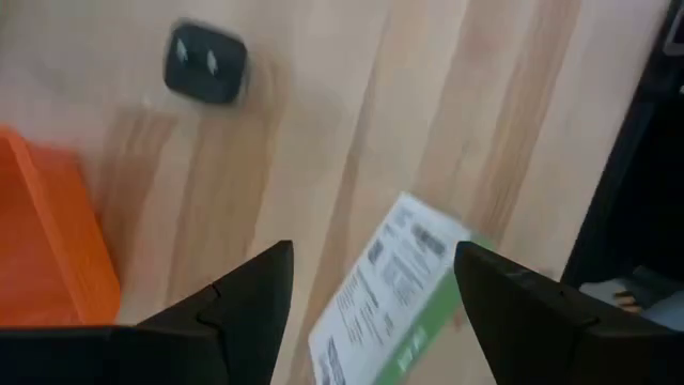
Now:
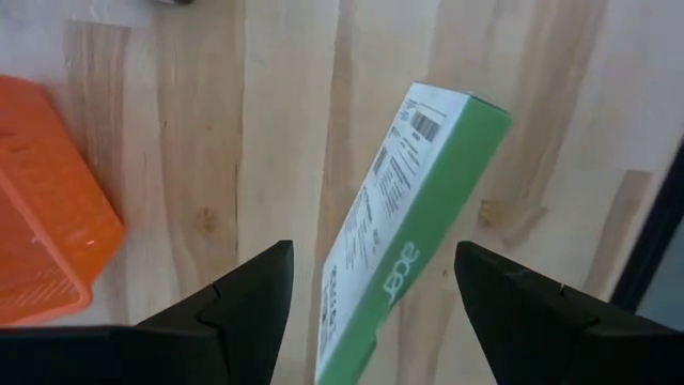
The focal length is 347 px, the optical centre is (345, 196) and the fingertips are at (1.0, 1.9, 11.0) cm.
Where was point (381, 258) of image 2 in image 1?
[398, 340]
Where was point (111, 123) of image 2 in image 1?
[135, 197]
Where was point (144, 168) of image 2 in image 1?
[157, 239]
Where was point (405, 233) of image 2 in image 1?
[419, 322]
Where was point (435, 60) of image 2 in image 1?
[420, 175]
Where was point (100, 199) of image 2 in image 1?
[106, 260]
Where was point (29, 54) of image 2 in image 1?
[73, 128]
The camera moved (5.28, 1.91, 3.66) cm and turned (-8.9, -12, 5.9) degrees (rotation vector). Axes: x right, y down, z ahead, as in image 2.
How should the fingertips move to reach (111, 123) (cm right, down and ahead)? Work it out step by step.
In image 1: (135, 197)
Lens distortion: small
With the camera's turn undone = (135, 197) rotated by (8.9, 12, -5.9) degrees = (222, 161)
Disparity in x = 222 − 111 = 111 px
Pixels from centre = 222 − 345 = -123 px
Depth = (focal length × move right − pixels from centre × move ahead) / disparity = (347 × 5.28 − (-123) × 3.66) / 111 = (1832.16 − (-450.18)) / 111 = 2282.34 / 111 = 20.6 cm
Right of the camera ≈ -14.1 cm
Down from the camera ≈ -4.3 cm
From the fingertips = (right, down, depth) − fingertips = (-14.1, -4.3, 20.6) − (1.0, 1.9, 11.0) = (-15.1, -6.2, 9.6) cm
Between the fingers? no
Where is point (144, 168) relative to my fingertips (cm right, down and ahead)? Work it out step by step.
In image 1: (157, 239)
Lens distortion: small
With the camera's turn undone = (157, 239) rotated by (8.9, 12, -5.9) degrees = (246, 197)
Disparity in x = 246 − 144 = 102 px
Pixels from centre = 246 − 345 = -99 px
Depth = (focal length × move right − pixels from centre × move ahead) / disparity = (347 × 5.28 − (-99) × 3.66) / 102 = (1832.16 − (-362.34)) / 102 = 2194.5 / 102 = 21.5 cm
Right of the camera = (x − centre x) × depth / focal length = (144 − 345) × 21.5 / 347 = -12.5 cm
Down from the camera = (y − centre y) × depth / focal length = (168 − 196) × 21.5 / 347 = -1.7 cm
From the fingertips = (right, down, depth) − fingertips = (-12.5, -1.7, 21.5) − (1.0, 1.9, 11.0) = (-13.5, -3.6, 10.5) cm
Between the fingers? no
